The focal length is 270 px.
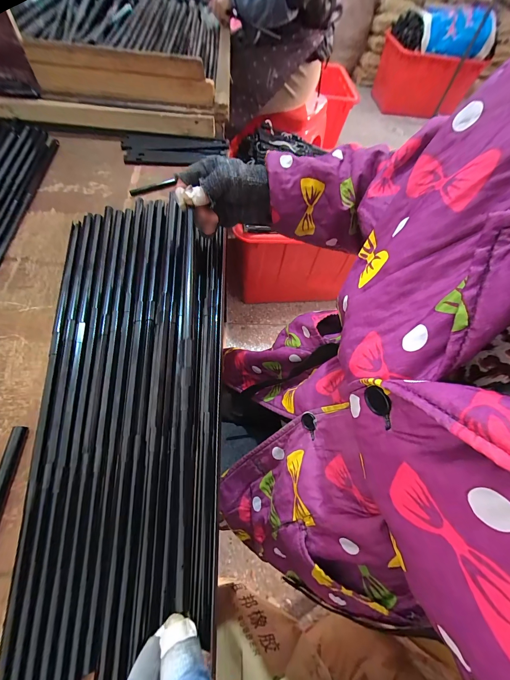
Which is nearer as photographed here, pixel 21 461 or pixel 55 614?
pixel 55 614

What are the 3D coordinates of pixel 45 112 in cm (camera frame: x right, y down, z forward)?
(-39.3, -42.6, 51.5)

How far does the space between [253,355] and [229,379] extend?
0.08 metres

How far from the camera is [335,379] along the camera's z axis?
0.30m

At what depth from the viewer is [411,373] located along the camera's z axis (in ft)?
0.53

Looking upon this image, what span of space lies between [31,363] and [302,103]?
1319 mm

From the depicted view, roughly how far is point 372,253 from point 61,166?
0.56 meters

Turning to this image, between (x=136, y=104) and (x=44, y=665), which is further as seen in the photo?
(x=136, y=104)

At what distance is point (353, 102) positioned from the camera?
1520 millimetres

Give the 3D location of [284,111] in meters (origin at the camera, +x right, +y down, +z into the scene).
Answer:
(0.117, -0.889, 1.070)

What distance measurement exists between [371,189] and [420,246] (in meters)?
0.15

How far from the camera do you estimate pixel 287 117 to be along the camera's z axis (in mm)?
1088

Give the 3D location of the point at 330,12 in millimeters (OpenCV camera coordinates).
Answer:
(242, -1048, 880)

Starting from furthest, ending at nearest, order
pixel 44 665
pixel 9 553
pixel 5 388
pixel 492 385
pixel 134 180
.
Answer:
pixel 134 180
pixel 5 388
pixel 9 553
pixel 44 665
pixel 492 385

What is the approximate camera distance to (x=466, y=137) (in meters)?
0.18

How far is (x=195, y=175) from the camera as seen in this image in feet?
1.14

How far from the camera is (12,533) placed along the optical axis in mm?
234

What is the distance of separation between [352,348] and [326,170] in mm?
246

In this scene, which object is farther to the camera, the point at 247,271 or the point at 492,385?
the point at 247,271

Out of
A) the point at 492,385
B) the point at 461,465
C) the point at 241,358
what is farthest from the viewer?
the point at 241,358

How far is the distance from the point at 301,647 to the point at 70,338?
22.05 inches

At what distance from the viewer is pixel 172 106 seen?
1.767ft

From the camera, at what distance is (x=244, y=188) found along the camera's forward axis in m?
0.34
